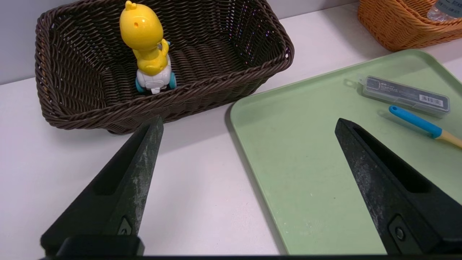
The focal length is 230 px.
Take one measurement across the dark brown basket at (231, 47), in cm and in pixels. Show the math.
Real size: about 29.7 cm
Edges: (35, 66), (288, 66)
Size in pixels = 288 - 35 = 253 px
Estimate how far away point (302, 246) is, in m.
0.27
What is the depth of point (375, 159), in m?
0.09
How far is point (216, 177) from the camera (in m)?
0.31
